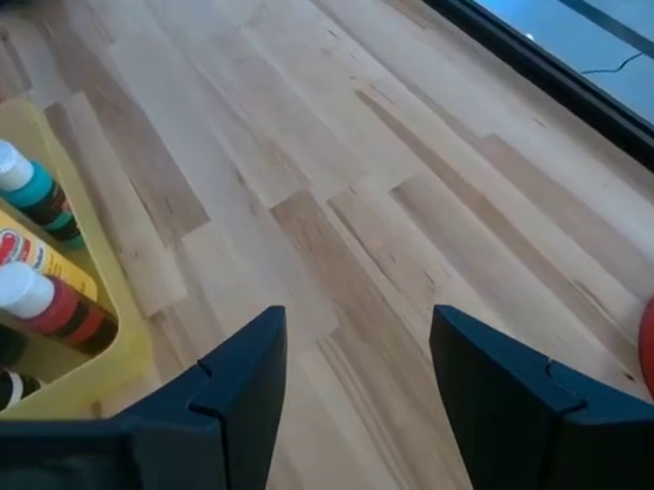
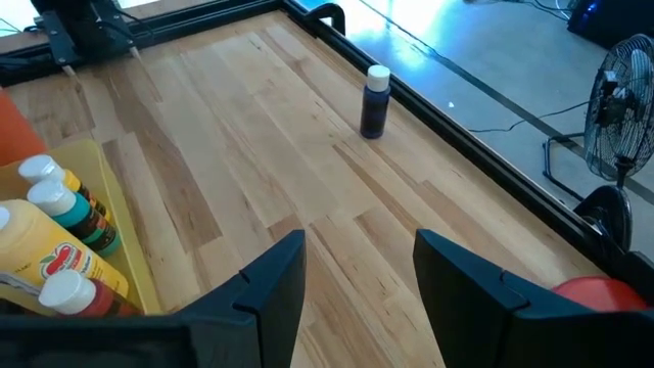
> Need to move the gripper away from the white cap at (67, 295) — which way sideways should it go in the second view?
right
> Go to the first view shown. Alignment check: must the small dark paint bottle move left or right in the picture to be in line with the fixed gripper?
right
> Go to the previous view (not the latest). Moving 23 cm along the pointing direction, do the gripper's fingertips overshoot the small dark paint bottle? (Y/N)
Y
